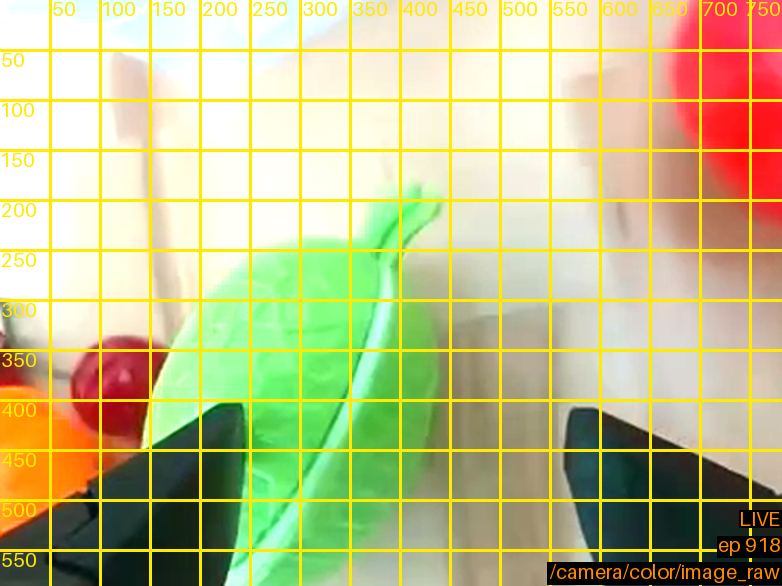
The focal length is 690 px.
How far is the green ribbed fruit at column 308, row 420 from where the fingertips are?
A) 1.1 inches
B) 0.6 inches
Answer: B
